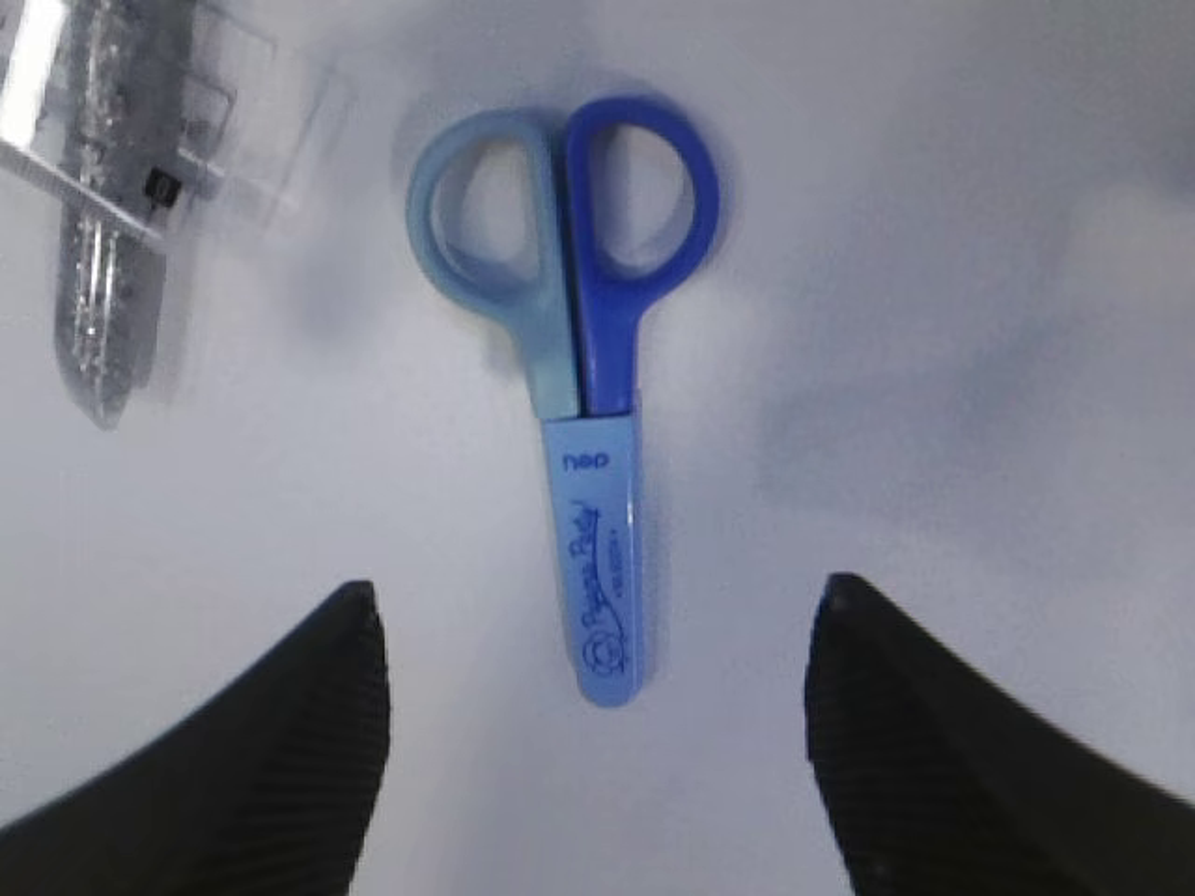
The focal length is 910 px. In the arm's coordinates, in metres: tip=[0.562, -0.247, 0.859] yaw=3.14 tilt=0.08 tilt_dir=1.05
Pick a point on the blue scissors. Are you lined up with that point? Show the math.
Blue scissors: at (579, 402)
Spot straight below the gripper: (598, 406)
Gap right in the picture ~ -0.004 m
Gap up in the picture ~ 0.000 m
Picture right, in the arm's axes = (cos(yaw), sin(yaw)) = (cos(3.14), sin(3.14)) = (-1.000, 0.002)
Picture up, in the arm's axes = (-sin(yaw), cos(yaw)) = (-0.002, -1.000)
Move = gap right * picture right + gap up * picture up = -0.004 * (-1.000, 0.002) + 0.000 * (-0.002, -1.000) = (0.004, 0.000) m
New position = tip + move = (0.562, -0.247) + (0.004, 0.000) = (0.566, -0.247) m
Distance to move = sqrt(0.004**2 + 0.000**2) = 0.004 m
Lined up (within 0.02 m)? 0.004 < 0.02, so yes
